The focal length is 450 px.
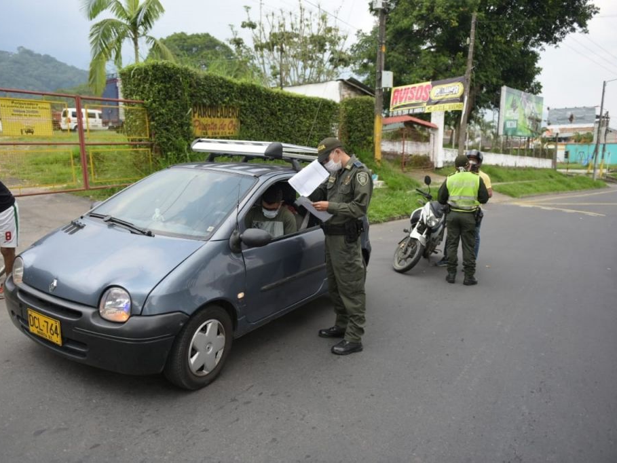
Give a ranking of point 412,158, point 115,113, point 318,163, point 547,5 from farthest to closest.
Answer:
point 547,5 → point 412,158 → point 115,113 → point 318,163

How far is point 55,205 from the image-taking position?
29.8 ft

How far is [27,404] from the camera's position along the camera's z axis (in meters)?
2.77

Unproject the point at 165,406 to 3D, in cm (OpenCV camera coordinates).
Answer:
(-92, 112, 287)

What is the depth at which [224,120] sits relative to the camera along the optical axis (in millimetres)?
11996

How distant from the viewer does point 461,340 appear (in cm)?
423

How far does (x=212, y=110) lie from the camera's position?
11.6 meters

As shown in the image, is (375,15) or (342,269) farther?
(375,15)

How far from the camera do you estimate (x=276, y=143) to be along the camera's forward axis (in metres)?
3.90

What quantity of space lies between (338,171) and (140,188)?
5.88ft

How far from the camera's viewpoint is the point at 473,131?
110 ft

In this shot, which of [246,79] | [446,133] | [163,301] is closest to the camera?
[163,301]

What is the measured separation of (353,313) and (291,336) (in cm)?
66

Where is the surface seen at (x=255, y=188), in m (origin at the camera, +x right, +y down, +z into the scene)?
(-0.44, -0.36, 3.72)

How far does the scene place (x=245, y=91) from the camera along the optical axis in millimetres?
12487

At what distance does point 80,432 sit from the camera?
101 inches

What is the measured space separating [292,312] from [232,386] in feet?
5.24

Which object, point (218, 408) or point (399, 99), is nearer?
point (218, 408)

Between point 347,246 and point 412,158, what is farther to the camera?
point 412,158

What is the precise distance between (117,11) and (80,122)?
635 cm

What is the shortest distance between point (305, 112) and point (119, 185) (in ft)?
23.6

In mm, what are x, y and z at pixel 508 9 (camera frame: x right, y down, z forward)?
(12220, -13577, 27857)

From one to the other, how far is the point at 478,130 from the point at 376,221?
27.6 m
